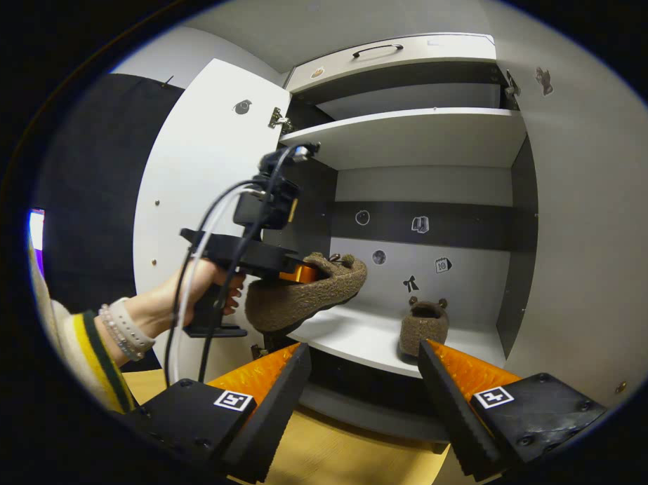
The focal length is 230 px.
Depth of point (x=481, y=205) from the viewer (centimeters)? Format: JSON Answer: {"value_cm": 42.2}
Less than 30 cm from the camera: is that where point (x=417, y=274) is? Format: JSON Answer: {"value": false}
Judging by depth only, is point (x=376, y=289) nearer to the viewer than point (x=458, y=91)? Format: JSON Answer: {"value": false}
How far is point (x=295, y=169) from where the picture was taken (centimeters)? Format: JSON Answer: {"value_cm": 52.6}
Please tell me the depth of point (x=442, y=291) as seen from the camera. [centimeters] Format: JSON Answer: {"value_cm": 46.8}
How far back from the lens is point (x=429, y=310) (centimeters)? Format: JSON Answer: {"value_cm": 35.4}
